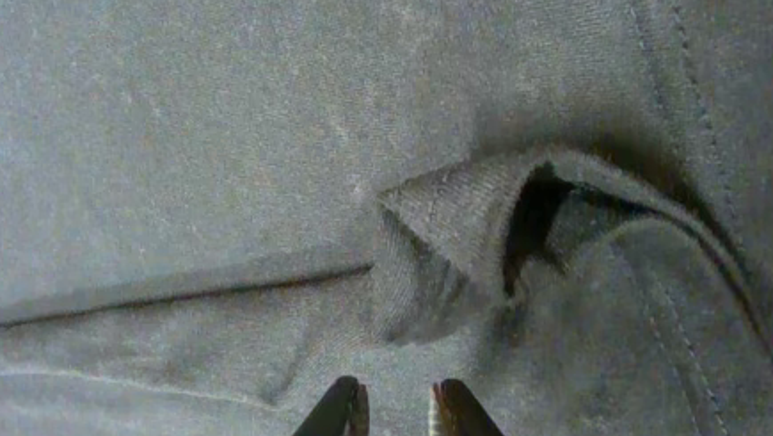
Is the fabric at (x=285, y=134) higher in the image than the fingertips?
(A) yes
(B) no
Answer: (A) yes
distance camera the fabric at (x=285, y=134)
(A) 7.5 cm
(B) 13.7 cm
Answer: (B) 13.7 cm
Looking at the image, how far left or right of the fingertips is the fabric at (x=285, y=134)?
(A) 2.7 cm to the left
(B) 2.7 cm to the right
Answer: (A) 2.7 cm to the left
